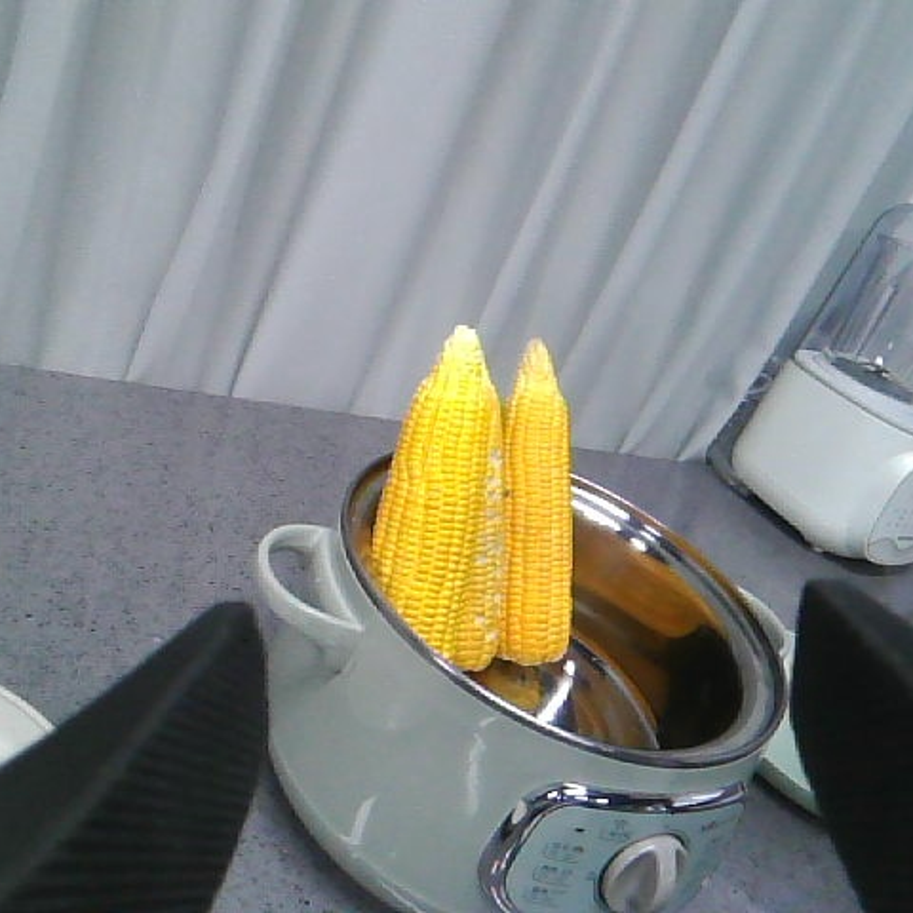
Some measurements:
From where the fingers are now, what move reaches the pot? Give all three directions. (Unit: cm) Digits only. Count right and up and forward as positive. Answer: [+2.3, -19.8, +18.9]
